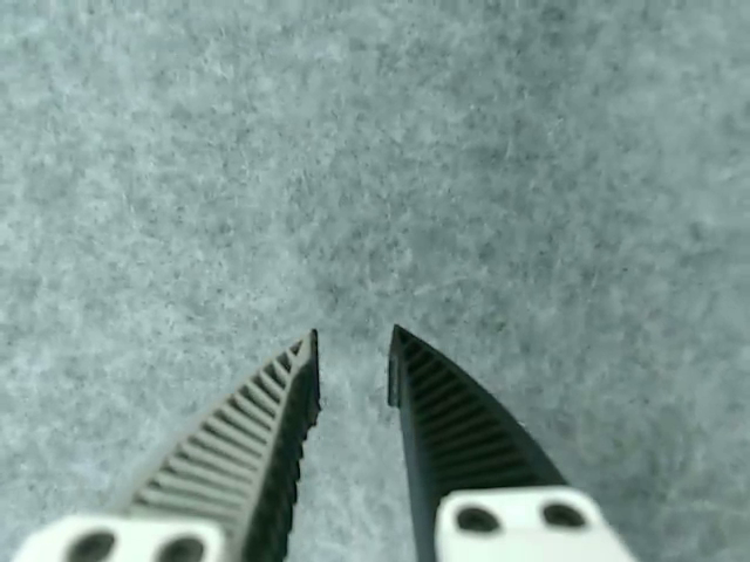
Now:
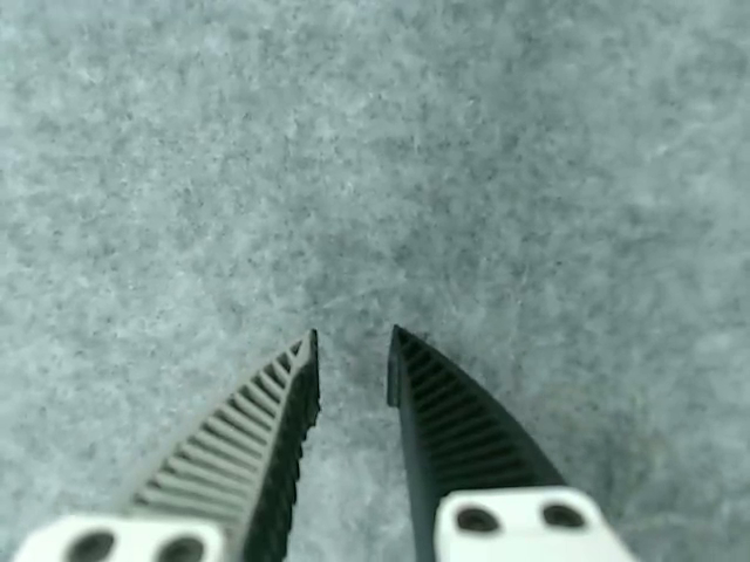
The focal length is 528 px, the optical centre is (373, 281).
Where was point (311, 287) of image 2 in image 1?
[402, 275]
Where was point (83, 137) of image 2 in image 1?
[212, 126]
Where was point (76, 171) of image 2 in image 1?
[203, 156]
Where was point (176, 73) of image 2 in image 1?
[299, 75]
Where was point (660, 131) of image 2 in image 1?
[724, 159]
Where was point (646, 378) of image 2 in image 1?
[694, 378]
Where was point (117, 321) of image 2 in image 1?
[227, 293]
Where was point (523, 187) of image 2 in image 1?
[599, 199]
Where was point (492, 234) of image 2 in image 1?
[568, 239]
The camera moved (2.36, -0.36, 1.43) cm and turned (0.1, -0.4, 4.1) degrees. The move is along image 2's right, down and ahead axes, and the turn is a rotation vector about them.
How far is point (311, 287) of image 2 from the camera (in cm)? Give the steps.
Same point in image 1: (402, 275)
Lens distortion: small
With the camera's turn undone = (402, 275) rotated by (-0.1, 0.4, -4.1) degrees = (405, 274)
Parallax in x = 405 − 311 = 94 px
Pixels from centre = 405 − 373 = 32 px
Depth = (focal length × move right − pixels from centre × move ahead) ÷ parallax = (528 × 2.36 − 32 × 1.43) ÷ 94 = (1246.08 − 45.76) ÷ 94 = 1200.32 ÷ 94 = 12.8 cm
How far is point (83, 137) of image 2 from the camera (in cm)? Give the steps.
Same point in image 1: (212, 126)
Lens distortion: small
With the camera's turn undone = (212, 126) rotated by (-0.1, 0.4, -4.1) degrees = (205, 139)
Parallax in x = 205 − 83 = 122 px
Pixels from centre = 205 − 373 = -168 px
Depth = (focal length × move right − pixels from centre × move ahead) ÷ parallax = (528 × 2.36 − (-168) × 1.43) ÷ 122 = (1246.08 − (-240.24)) ÷ 122 = 1486.32 ÷ 122 = 12.2 cm
